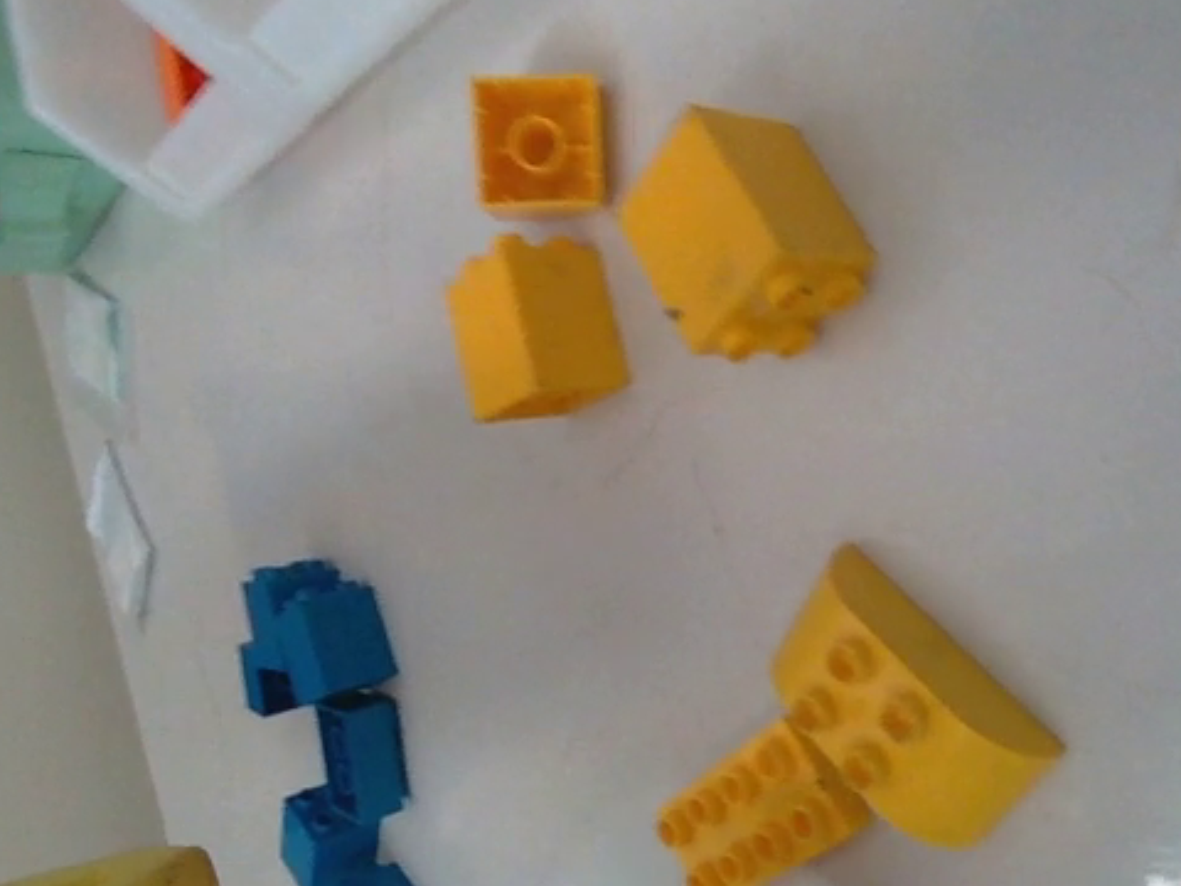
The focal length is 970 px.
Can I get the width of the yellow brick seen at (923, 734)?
36 millimetres

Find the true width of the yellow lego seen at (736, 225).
42 millimetres

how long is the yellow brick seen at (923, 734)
57 millimetres

